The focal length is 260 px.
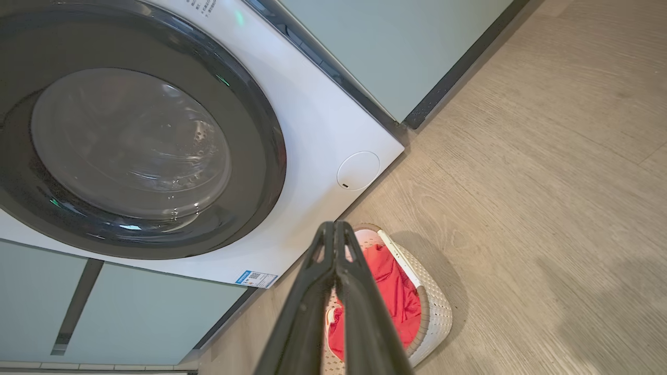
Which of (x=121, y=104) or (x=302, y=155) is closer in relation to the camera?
(x=121, y=104)

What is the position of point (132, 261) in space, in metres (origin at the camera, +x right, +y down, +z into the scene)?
(-0.453, 0.171, 0.576)

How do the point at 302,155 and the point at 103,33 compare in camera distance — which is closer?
the point at 103,33

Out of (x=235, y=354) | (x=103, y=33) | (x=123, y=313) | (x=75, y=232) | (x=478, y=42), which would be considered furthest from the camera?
(x=235, y=354)

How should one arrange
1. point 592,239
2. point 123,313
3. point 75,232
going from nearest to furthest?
1. point 592,239
2. point 75,232
3. point 123,313

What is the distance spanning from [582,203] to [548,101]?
0.674ft

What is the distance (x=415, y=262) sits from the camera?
43.1cm

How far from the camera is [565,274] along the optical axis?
35.0cm

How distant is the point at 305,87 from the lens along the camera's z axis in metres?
0.460

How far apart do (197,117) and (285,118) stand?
0.152 metres

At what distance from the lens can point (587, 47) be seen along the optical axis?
440 mm

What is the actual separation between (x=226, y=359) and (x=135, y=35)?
100.3 centimetres

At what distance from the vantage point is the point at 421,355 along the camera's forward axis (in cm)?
35.9

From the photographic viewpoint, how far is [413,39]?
48.2 cm

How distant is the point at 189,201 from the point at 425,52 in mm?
573

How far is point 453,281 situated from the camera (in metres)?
0.459

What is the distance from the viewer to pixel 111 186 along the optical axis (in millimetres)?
482

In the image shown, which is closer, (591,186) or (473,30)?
(591,186)

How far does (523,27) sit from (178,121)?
0.747 meters

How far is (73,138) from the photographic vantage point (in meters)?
0.409

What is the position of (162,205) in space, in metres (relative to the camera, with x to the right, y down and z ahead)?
(-0.354, 0.042, 0.538)

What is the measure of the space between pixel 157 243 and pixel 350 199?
44.8cm

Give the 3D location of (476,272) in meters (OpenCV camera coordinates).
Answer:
(0.250, 0.149, 0.436)
